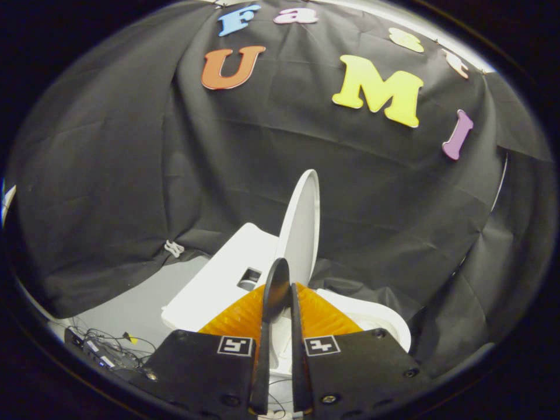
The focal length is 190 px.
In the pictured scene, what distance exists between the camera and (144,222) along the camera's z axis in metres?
0.946

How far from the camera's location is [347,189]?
84.8 centimetres

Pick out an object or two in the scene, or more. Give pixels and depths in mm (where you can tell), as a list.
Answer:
- lid [303,224]
- floor [137,306]
- tank [222,276]: 337 mm
- cloth wall [137,175]: 802 mm
- seat [371,318]: 484 mm

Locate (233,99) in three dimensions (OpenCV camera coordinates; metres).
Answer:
(-0.243, -0.651, 0.780)

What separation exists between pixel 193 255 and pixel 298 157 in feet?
3.537

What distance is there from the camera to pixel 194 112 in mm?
825

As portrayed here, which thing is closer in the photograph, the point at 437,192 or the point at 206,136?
the point at 437,192

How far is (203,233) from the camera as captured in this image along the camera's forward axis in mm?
1255

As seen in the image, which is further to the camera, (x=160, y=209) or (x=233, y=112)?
(x=160, y=209)

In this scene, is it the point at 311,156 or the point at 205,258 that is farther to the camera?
the point at 205,258

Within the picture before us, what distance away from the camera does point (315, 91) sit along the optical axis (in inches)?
26.01

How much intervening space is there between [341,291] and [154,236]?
1322 millimetres

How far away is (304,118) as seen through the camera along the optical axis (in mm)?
744

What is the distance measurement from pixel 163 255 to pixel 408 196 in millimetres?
1599

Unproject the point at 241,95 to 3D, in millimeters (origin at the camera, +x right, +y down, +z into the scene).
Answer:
(-194, -661, 759)

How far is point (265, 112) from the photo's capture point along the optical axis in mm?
780

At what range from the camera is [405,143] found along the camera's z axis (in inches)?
25.58

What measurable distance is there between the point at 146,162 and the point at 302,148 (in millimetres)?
848
